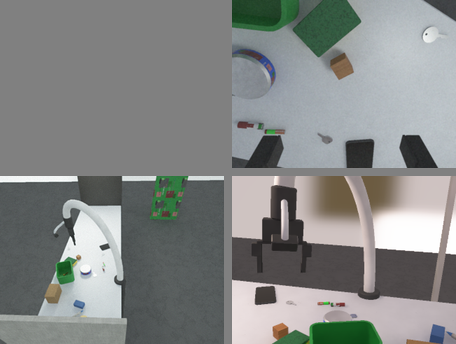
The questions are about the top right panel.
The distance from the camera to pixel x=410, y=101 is 34.4 centimetres.
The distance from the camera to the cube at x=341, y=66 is 26.1 centimetres.
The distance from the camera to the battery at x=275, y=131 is 35.3 centimetres.
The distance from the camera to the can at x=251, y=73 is 25.3 centimetres.
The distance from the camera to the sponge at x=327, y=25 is 22.8 centimetres.
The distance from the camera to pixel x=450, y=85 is 33.0 centimetres.
